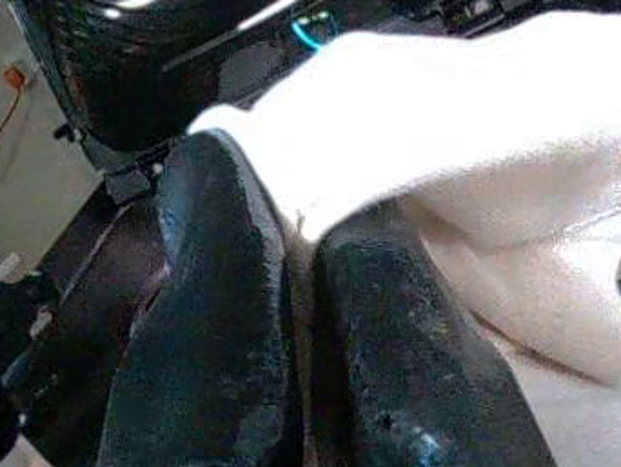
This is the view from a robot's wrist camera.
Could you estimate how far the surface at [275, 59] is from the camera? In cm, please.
Approximately 69.1 cm
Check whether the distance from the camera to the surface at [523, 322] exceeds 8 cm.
Yes
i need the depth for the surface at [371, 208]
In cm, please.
Approximately 7.7 cm
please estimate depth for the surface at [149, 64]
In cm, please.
Approximately 69.9 cm
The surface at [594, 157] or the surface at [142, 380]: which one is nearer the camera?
The surface at [142, 380]
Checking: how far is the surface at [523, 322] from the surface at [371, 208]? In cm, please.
Approximately 3.8 cm
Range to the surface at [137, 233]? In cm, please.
Approximately 88.1 cm
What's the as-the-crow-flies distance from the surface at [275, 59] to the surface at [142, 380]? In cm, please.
Approximately 65.5 cm
